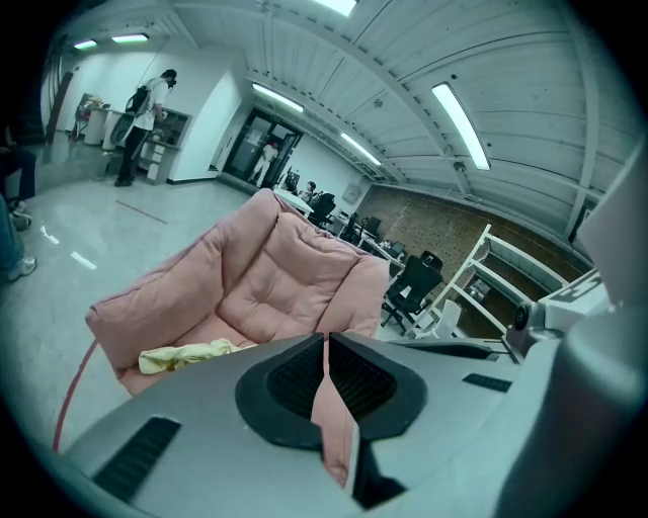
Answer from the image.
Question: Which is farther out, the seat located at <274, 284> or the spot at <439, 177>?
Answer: spot at <439, 177>

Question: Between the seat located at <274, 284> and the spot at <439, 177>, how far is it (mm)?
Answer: 3875

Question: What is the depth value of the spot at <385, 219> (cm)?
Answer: 405.7

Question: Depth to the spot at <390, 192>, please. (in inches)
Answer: 165.7

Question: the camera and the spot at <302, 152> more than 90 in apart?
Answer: yes

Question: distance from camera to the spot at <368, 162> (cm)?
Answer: 392.0

